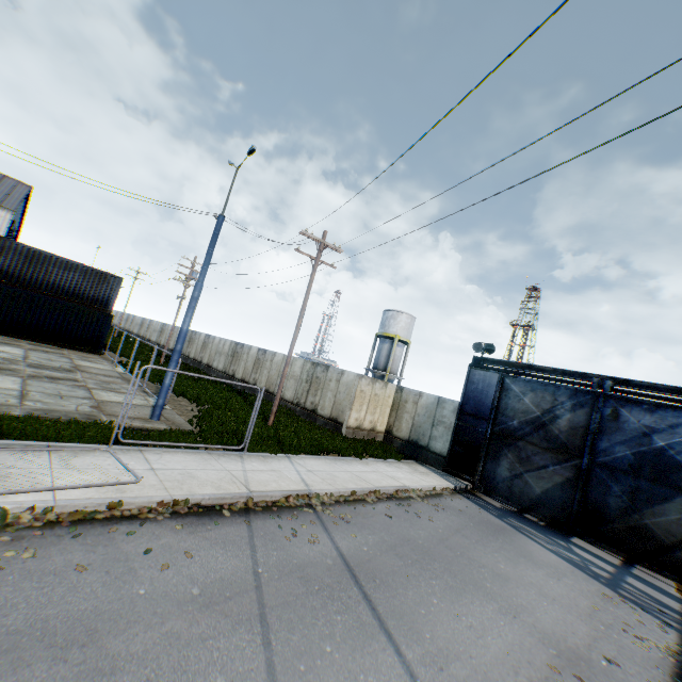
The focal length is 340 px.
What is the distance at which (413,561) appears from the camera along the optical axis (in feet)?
24.5

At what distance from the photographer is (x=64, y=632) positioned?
3688 millimetres

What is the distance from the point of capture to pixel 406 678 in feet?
14.3

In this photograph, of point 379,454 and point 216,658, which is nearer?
point 216,658

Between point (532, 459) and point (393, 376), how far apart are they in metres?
25.5

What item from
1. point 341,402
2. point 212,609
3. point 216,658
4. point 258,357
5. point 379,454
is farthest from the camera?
point 258,357

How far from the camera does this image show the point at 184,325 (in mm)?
12234

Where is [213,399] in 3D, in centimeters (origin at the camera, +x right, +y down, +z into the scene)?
(-700, 319, 1875)

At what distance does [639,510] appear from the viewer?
12.0 meters

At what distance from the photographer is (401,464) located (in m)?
16.2

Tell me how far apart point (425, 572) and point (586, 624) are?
329cm

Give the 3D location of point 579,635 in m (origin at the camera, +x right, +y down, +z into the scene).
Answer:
(4.47, 5.53, 6.39)

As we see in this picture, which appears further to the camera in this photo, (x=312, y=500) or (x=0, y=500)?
(x=312, y=500)

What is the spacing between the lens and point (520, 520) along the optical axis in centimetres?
1305

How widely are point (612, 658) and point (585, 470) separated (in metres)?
8.80

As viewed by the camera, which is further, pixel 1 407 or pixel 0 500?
pixel 1 407

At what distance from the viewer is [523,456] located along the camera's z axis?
14.9 meters

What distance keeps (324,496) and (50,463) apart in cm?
634

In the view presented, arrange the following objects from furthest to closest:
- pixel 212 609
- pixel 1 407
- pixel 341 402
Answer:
pixel 341 402 > pixel 1 407 > pixel 212 609

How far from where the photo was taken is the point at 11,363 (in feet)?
46.8

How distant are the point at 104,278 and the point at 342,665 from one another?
1162 inches

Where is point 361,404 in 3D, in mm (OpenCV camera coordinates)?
(1138, 3472, 18672)

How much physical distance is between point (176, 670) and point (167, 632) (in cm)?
52
